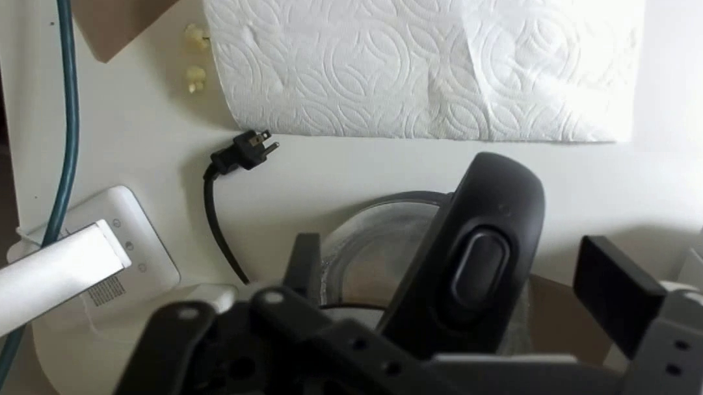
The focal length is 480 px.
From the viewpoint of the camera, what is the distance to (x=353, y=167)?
1.216 ft

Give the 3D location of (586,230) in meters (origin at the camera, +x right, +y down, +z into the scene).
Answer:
(0.164, 0.023, 0.332)

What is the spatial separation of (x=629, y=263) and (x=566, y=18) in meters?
0.212

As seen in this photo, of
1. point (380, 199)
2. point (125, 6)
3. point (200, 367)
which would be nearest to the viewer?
point (200, 367)

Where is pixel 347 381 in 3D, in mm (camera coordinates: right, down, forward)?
(-1, 32, 83)

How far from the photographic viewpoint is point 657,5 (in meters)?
0.286

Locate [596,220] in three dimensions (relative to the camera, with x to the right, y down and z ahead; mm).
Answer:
(169, 16, 328)

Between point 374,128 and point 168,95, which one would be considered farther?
point 168,95

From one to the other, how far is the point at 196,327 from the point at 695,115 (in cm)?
32.3

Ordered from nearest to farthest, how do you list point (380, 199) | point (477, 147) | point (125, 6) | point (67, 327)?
point (477, 147)
point (380, 199)
point (125, 6)
point (67, 327)

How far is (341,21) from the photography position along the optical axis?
0.318m

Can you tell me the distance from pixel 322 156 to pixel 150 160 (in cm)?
16.9

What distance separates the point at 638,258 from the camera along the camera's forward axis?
0.326 m

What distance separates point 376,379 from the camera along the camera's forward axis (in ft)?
0.269

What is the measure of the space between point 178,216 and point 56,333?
0.802ft

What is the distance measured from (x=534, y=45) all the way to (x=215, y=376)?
27.7cm

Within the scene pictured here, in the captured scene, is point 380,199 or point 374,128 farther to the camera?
point 380,199

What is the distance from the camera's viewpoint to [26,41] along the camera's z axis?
1.447ft

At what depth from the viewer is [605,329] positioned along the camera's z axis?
140 mm

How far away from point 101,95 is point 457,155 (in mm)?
318

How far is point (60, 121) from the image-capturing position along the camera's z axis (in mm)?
455

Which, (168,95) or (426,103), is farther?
(168,95)

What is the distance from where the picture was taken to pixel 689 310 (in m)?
0.110
